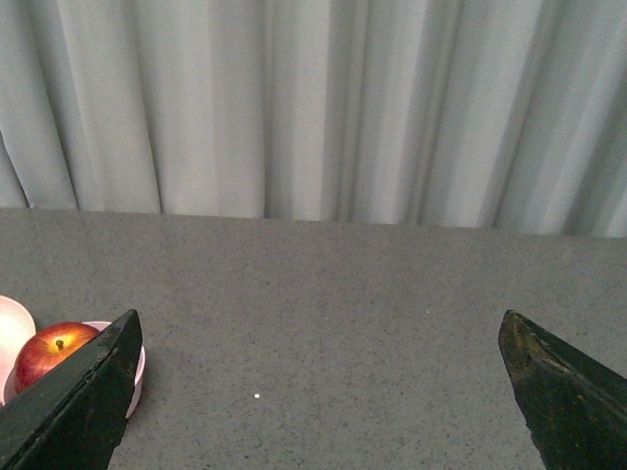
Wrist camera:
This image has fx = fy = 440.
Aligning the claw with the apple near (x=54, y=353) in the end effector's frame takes 19 cm left and 19 cm down.
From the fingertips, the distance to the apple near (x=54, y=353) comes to 32 cm.
